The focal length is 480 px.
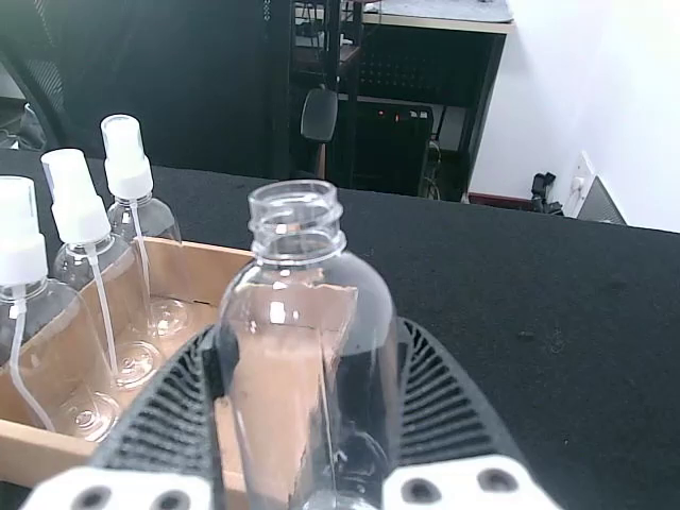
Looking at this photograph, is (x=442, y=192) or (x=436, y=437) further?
(x=442, y=192)

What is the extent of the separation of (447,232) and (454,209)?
0.041m

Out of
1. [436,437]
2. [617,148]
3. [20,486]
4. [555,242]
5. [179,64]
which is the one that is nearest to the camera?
[436,437]

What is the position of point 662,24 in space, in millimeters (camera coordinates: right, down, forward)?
(702, -479, 1021)

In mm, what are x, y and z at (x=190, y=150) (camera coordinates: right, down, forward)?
(-239, -167, 812)

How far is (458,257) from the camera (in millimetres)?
404

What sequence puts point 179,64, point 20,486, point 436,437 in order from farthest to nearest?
point 179,64 > point 20,486 > point 436,437

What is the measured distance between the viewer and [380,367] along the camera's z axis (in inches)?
4.36

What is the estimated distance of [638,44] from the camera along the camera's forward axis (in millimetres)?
1133

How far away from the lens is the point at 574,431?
0.274 meters

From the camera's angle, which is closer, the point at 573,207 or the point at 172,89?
the point at 172,89

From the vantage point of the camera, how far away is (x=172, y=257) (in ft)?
0.994

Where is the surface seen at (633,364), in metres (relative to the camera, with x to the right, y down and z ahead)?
(0.194, 0.075, 0.313)

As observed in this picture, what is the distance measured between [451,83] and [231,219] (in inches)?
55.74

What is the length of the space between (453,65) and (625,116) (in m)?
0.618

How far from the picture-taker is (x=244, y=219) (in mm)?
447

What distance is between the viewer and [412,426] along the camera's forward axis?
9.3 cm

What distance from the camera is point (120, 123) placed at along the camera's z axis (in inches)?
9.62

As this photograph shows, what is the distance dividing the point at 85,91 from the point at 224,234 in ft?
1.631

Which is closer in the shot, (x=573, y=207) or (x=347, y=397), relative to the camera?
(x=347, y=397)

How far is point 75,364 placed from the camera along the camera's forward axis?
0.238 metres

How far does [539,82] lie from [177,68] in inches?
47.59

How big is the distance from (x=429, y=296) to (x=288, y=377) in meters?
0.269
